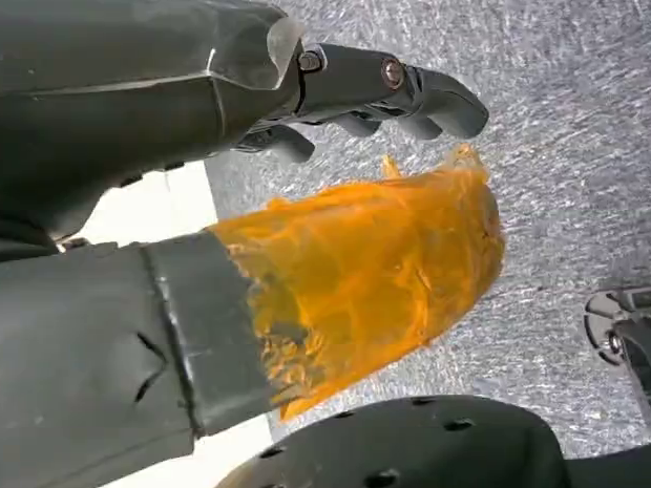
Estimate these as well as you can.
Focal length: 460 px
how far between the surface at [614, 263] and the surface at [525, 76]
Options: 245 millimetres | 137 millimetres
245 millimetres
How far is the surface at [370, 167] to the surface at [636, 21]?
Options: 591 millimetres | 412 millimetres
412 millimetres
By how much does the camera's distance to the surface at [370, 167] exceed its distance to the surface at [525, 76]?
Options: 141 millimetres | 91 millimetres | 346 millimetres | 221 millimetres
221 millimetres
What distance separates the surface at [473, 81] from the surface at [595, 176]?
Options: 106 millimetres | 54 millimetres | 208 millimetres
208 millimetres
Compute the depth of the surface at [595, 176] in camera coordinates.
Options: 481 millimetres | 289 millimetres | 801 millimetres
481 millimetres
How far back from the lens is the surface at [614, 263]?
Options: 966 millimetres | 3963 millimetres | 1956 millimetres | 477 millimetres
477 millimetres
